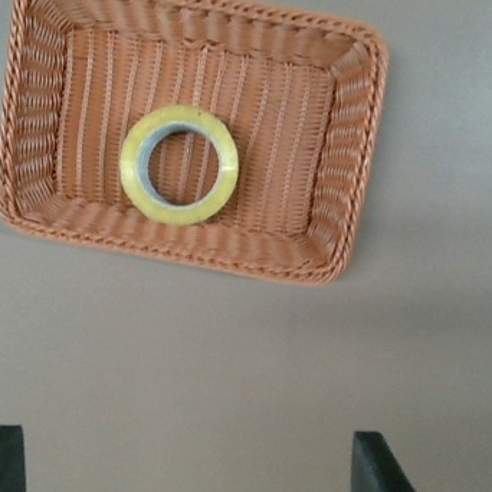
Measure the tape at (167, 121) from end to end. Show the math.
True span ~ 11.1 cm
Opposite edges: (179, 105), (179, 223)
Apparent span = 223 - 105 = 118 px
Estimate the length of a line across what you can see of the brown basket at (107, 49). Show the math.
True span ~ 34.4 cm
Opposite edges: (4, 93), (369, 160)
Apparent span = sqrt((369 - 4)**2 + (160 - 93)**2) = 371 px
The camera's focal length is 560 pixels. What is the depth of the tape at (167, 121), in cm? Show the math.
Depth = focal length * true span / apparent span = 560 * 11.1 / 118 = 52.7 cm
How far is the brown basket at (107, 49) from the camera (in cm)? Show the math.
Depth = focal length * true span / apparent span = 560 * 34.4 / 371 = 51.9 cm
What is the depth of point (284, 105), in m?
0.567
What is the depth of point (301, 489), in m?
0.638
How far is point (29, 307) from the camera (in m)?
0.609
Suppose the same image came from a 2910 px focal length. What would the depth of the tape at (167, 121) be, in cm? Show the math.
Depth = focal length * true span / apparent span = 2910 * 11.1 / 118 = 273.7 cm
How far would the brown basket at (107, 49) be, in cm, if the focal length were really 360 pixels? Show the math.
Depth = focal length * true span / apparent span = 360 * 34.4 / 371 = 33.4 cm
